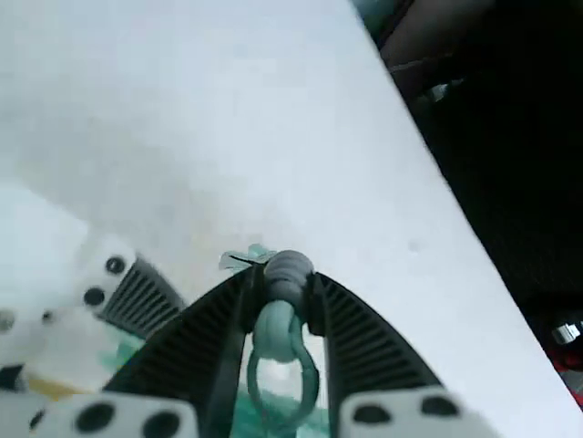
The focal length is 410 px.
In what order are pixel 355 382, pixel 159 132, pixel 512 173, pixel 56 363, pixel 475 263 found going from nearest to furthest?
pixel 355 382 → pixel 56 363 → pixel 159 132 → pixel 475 263 → pixel 512 173

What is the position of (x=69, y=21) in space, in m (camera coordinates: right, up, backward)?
(-0.198, 0.170, -0.353)

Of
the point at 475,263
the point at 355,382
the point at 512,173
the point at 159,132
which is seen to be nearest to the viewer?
the point at 355,382

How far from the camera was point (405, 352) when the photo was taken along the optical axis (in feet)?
0.30

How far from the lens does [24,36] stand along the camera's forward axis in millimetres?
330

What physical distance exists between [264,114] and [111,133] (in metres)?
0.15

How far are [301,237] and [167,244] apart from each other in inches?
4.95

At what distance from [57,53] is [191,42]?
0.400 feet

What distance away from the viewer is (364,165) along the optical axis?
18.47 inches

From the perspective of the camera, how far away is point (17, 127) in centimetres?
30.7

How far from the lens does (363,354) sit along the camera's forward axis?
9.4 cm

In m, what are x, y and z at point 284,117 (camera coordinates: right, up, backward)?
(-0.017, 0.108, -0.437)

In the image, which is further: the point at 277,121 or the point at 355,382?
the point at 277,121

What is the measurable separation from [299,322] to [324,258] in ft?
0.89

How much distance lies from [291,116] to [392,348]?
375mm

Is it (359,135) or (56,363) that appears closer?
(56,363)

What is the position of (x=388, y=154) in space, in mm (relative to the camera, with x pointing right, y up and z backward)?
(106, 77, -493)

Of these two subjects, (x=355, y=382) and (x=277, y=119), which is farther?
(x=277, y=119)

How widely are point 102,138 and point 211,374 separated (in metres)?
0.30

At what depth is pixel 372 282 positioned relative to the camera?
1.363 feet

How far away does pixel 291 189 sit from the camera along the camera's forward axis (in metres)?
0.41

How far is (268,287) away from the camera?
132 mm

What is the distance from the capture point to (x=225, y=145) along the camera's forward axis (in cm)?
39.0
